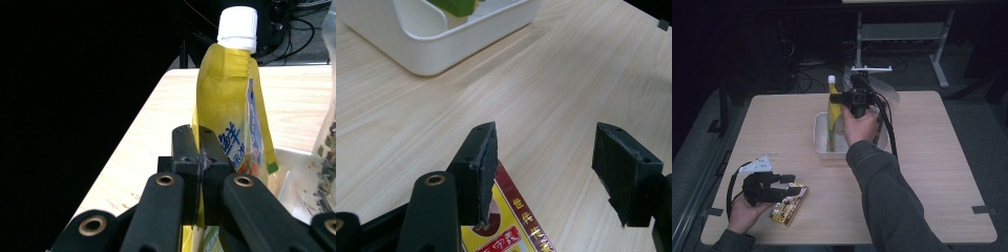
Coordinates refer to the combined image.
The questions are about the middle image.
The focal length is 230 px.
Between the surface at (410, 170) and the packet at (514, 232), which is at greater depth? The surface at (410, 170) is more distant.
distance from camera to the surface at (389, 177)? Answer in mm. Looks like 174 mm.
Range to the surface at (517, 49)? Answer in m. 0.295 m or so.
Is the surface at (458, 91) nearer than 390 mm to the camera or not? Yes
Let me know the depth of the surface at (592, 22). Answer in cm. I'd estimate 38.3 cm.
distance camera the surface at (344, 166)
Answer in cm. Estimated at 17.4 cm.
